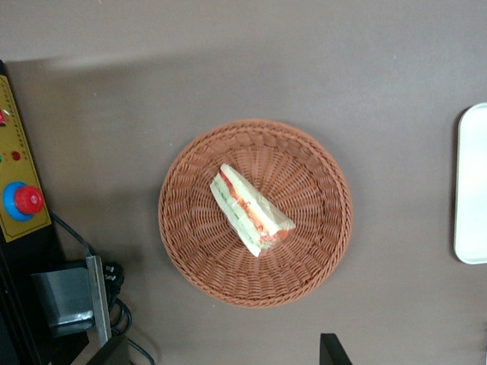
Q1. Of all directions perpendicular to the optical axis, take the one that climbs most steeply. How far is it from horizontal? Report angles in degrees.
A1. 10 deg

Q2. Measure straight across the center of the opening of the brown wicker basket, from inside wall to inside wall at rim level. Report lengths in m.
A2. 0.275 metres

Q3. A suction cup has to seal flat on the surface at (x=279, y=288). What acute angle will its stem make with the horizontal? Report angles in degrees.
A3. 36 deg

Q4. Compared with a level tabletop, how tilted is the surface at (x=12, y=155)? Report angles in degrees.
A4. 86 deg

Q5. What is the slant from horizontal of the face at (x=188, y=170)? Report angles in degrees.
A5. 61 deg

